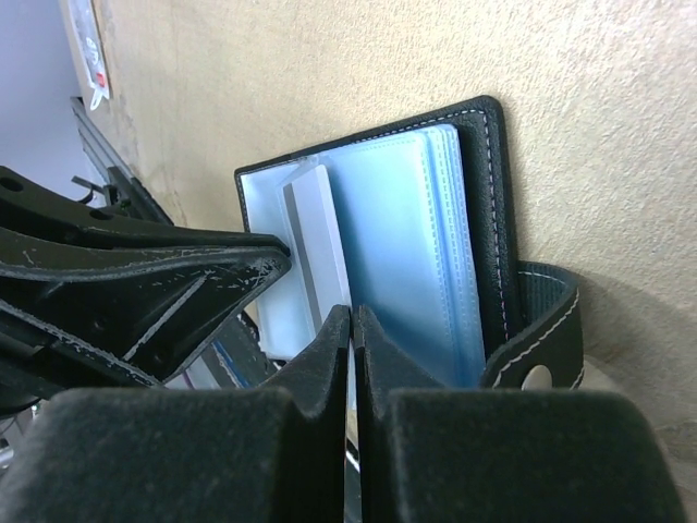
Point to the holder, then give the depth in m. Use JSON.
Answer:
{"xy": [414, 241], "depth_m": 0.128}

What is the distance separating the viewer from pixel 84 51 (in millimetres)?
425

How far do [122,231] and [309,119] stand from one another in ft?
0.30

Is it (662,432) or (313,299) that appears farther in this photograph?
(313,299)

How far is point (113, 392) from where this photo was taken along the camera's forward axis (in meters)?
0.03

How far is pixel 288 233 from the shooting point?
19.1cm

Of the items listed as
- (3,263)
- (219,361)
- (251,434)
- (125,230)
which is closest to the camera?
(251,434)

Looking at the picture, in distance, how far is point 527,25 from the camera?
0.299ft

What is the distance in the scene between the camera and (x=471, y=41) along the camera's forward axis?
103 mm

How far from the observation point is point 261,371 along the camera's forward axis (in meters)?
0.29

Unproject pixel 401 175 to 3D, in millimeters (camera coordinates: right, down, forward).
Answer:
(13, -26, 124)

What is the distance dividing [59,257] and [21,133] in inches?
22.68

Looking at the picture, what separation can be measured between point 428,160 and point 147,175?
0.36 m

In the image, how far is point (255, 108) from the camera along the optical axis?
19.7cm

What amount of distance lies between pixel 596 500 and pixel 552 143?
0.08 metres

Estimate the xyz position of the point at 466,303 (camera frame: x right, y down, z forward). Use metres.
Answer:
(0.031, 0.010, 0.119)

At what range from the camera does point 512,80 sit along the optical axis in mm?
98

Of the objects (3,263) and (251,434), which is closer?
(251,434)

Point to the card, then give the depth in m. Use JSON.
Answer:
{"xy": [321, 233], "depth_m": 0.162}
